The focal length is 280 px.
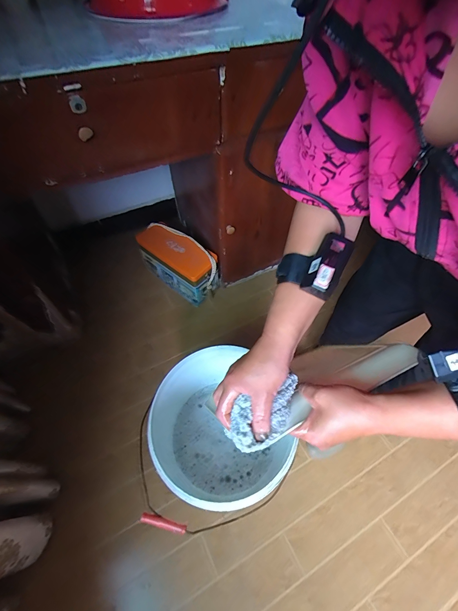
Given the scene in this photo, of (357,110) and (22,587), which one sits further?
(22,587)

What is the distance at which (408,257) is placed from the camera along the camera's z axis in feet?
1.70

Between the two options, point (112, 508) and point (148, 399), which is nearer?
point (112, 508)

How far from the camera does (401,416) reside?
28.0cm

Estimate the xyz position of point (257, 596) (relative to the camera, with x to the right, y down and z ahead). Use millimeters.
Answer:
(67, 689, 668)

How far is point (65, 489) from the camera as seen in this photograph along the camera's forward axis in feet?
2.47

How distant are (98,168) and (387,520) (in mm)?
1110

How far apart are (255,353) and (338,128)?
235mm

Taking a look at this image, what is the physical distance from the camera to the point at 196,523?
73.5cm

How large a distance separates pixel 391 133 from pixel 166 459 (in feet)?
2.46

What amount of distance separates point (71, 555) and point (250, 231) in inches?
39.46

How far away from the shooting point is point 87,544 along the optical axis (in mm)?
705

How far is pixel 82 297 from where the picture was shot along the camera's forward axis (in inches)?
42.36

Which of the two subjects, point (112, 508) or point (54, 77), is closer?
point (54, 77)

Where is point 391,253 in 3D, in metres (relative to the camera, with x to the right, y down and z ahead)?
(0.311, -0.098, 0.538)

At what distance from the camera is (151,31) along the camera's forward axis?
23.89 inches

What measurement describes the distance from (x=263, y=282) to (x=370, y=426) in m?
0.91

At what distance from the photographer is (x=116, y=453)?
32.74 inches

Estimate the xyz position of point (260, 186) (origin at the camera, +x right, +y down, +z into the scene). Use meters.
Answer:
(0.092, -0.353, 0.836)

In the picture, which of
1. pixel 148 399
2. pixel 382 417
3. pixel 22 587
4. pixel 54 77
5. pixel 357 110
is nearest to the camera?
pixel 357 110

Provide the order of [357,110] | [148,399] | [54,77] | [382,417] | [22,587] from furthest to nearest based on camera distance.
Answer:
1. [148,399]
2. [22,587]
3. [54,77]
4. [382,417]
5. [357,110]

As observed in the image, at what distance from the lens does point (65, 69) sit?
47.0 centimetres

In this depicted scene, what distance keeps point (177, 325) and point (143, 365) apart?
194 mm
